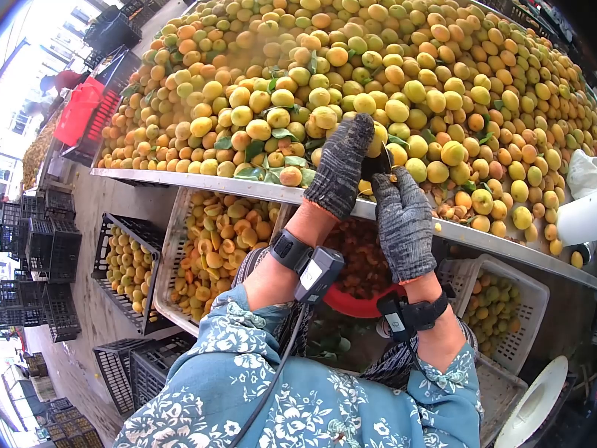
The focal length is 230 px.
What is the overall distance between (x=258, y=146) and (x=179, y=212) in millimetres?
390

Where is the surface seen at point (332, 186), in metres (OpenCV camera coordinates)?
(0.036, -0.040, 0.241)

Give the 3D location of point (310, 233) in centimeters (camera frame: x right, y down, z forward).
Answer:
(1.4, 1.1, 26.6)

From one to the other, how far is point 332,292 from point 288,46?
60.7 centimetres

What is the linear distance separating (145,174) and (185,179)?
14.3cm

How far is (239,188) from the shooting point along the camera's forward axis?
0.386 meters

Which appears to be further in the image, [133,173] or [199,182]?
[133,173]

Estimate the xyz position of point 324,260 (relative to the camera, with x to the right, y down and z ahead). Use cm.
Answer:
(2.8, 3.8, 24.0)

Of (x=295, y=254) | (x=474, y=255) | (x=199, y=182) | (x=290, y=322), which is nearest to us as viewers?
(x=295, y=254)

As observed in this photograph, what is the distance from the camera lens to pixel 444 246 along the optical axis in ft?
2.247

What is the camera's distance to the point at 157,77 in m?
0.469

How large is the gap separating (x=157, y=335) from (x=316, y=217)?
1103mm

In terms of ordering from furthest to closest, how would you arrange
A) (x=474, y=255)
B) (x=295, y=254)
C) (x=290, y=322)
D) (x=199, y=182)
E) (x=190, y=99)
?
(x=474, y=255), (x=190, y=99), (x=199, y=182), (x=290, y=322), (x=295, y=254)

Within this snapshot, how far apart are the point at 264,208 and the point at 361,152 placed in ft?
1.442

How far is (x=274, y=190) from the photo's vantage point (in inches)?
14.65

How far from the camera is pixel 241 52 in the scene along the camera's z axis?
480mm

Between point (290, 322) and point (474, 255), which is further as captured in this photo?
point (474, 255)

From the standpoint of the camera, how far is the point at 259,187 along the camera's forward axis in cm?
37.8

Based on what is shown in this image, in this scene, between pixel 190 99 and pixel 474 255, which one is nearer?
pixel 190 99

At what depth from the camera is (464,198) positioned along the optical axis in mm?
323

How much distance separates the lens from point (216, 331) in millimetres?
245

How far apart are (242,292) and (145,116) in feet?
1.919

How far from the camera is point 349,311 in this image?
19.07 inches
